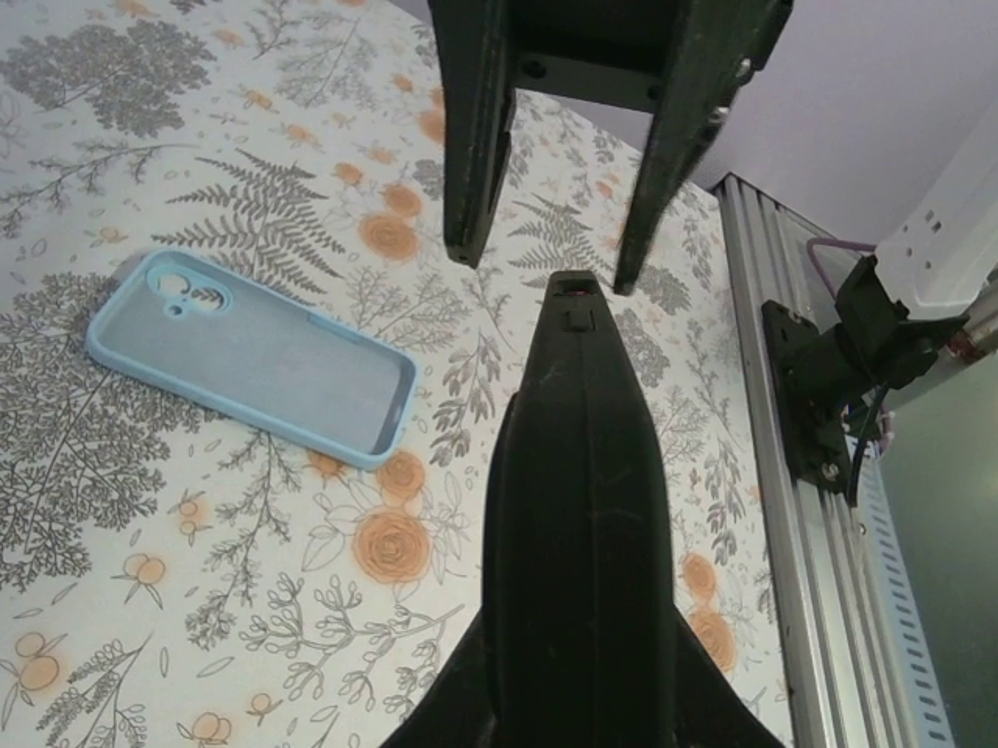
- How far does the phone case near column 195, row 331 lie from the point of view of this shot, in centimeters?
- Looks like 34.1 cm.
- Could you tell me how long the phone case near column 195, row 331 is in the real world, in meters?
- I make the phone case near column 195, row 331 about 0.154 m.
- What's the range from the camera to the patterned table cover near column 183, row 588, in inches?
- I'd estimate 11.0 in.
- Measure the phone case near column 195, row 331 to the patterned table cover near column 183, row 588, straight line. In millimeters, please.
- Roughly 130 mm.
